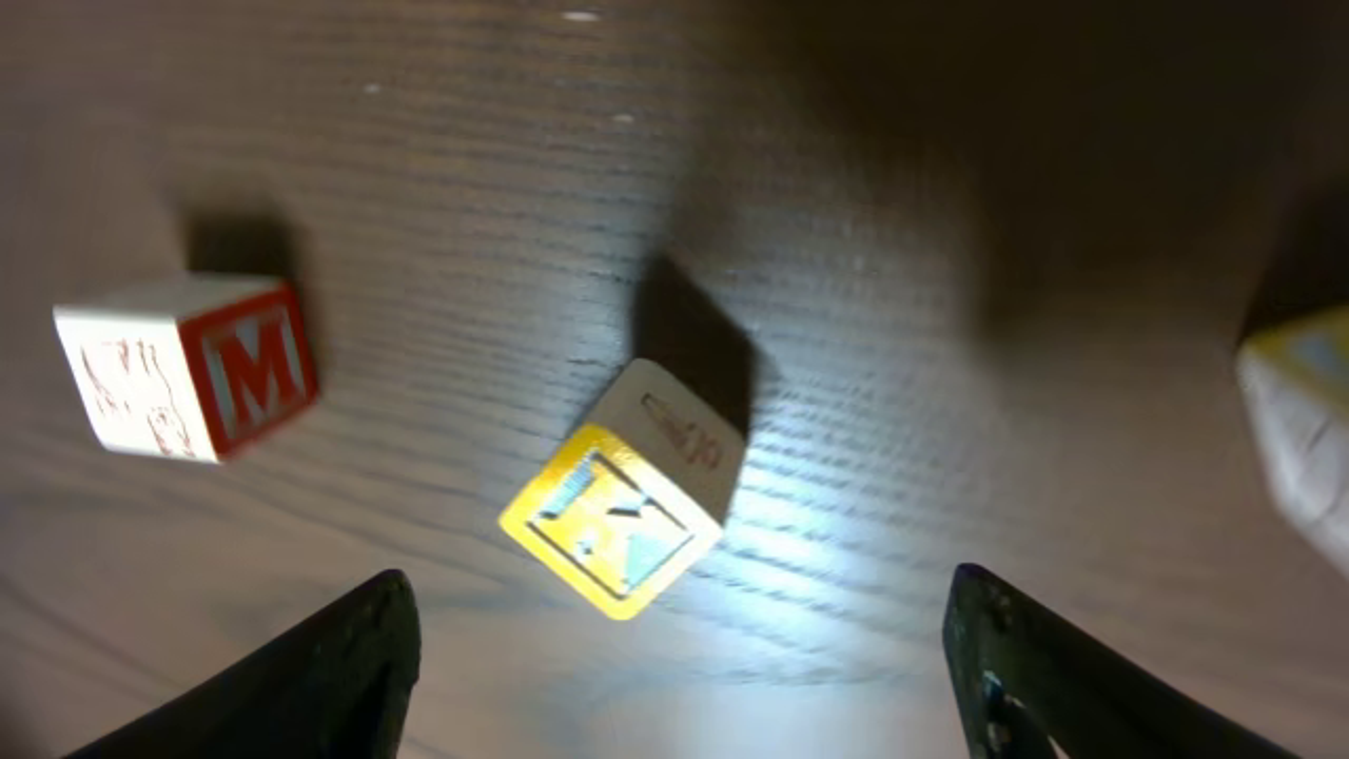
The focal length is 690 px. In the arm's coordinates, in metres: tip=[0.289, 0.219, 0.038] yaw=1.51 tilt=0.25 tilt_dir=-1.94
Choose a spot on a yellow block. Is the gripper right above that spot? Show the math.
Yellow block: pixel (622, 496)
Going straight down, the gripper lands at: (694, 550)
Error right in the image ≈ -0.012 m
Error up in the image ≈ 0.008 m
Image right, in the arm's axes = (cos(yaw), sin(yaw)) = (cos(1.51), sin(1.51)) = (0.061, 0.998)
Image up, in the arm's axes = (-sin(yaw), cos(yaw)) = (-0.998, 0.061)
Move = error right × image right + error up × image up = -0.012 × (0.061, 0.998) + 0.008 × (-0.998, 0.061) = (-0.009, -0.011) m
New position = tip + move = (0.289, 0.219) + (-0.009, -0.011) = (0.280, 0.208) m
Distance to move = √((-0.009)² + (-0.011)²) = 0.014 m
Lined up (within 0.02 m)? 0.014 < 0.02, so yes
